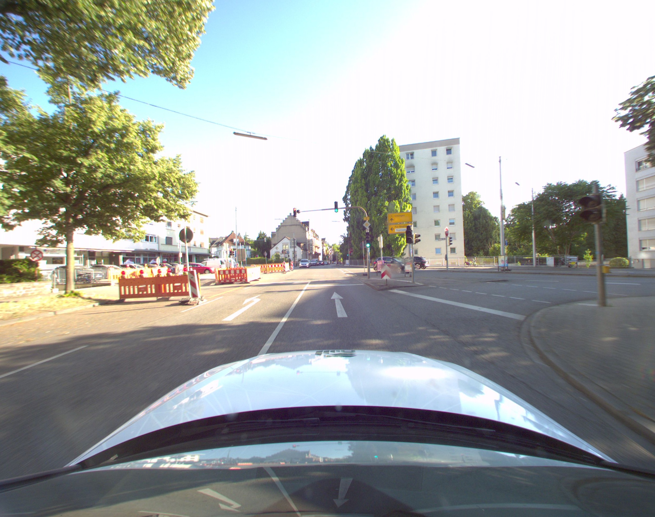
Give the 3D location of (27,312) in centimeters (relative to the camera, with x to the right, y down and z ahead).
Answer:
(-1019, 184, 819)

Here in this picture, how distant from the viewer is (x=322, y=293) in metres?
11.1

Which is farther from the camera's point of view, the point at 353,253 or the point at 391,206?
the point at 353,253

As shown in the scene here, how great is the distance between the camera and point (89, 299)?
1075cm

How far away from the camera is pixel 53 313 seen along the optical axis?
8.54 metres

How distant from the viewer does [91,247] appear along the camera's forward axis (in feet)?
91.4

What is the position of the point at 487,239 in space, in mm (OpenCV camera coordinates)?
(45009, -5120, 71182)

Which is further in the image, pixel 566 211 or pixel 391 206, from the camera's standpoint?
pixel 391 206

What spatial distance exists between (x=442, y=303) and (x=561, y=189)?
28765 mm

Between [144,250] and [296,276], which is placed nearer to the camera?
[296,276]

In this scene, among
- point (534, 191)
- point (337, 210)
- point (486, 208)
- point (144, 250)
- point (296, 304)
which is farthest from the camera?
point (486, 208)

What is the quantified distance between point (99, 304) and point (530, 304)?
1631 centimetres

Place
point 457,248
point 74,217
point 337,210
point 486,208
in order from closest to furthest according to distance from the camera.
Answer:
point 74,217
point 337,210
point 457,248
point 486,208

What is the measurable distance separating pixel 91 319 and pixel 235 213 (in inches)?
1294

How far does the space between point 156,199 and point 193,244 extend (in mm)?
45618

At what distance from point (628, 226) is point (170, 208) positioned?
5655 centimetres

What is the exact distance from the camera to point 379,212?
4800 cm

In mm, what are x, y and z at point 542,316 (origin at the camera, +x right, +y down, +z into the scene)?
(5029, 1407, 5867)

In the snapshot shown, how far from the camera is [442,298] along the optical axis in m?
9.33

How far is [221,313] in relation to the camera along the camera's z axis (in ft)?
24.4

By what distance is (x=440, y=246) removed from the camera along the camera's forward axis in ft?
158

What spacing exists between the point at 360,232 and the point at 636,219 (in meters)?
39.3

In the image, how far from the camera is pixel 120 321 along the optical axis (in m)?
6.91
